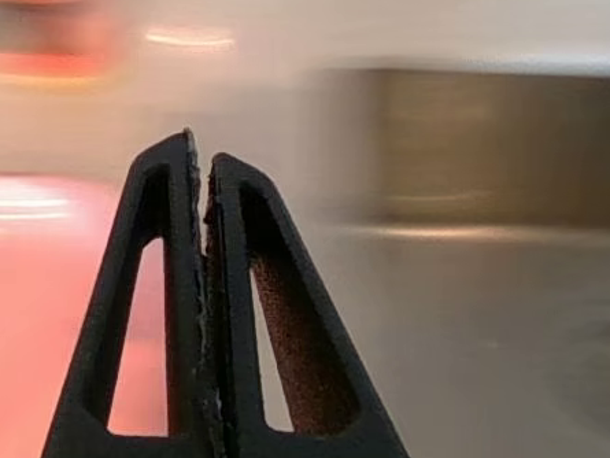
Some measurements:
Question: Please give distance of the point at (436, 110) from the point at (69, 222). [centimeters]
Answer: 20.7 cm.

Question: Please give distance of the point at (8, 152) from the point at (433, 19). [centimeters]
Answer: 24.8 cm.

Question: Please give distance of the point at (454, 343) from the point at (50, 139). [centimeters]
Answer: 22.7 cm.

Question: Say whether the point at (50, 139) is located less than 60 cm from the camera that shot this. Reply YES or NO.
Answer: YES.

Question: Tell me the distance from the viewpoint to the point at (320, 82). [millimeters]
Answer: 497 mm.

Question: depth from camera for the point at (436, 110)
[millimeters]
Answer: 505 mm.

